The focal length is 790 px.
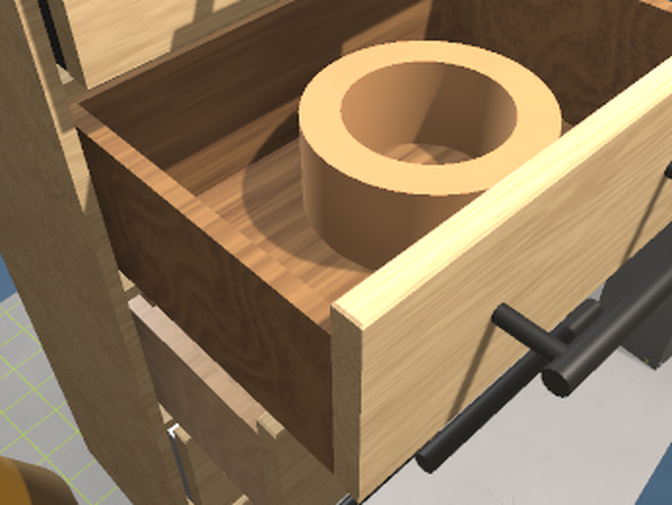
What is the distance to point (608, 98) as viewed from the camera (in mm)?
390

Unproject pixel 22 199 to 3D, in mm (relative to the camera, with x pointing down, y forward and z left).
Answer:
(-25, 365, 146)

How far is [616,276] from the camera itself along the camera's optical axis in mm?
684

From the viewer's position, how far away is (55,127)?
0.27m

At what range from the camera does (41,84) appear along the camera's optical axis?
0.852 ft

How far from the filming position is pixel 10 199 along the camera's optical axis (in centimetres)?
38.3

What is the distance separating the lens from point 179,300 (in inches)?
12.11

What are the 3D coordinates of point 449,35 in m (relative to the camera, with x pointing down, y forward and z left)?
(-0.121, 0.446, -0.063)

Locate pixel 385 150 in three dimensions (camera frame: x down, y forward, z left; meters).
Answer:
(-0.051, 0.402, -0.025)

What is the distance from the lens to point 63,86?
0.874 ft

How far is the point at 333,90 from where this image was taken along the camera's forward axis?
0.36 metres

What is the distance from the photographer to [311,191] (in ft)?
1.14
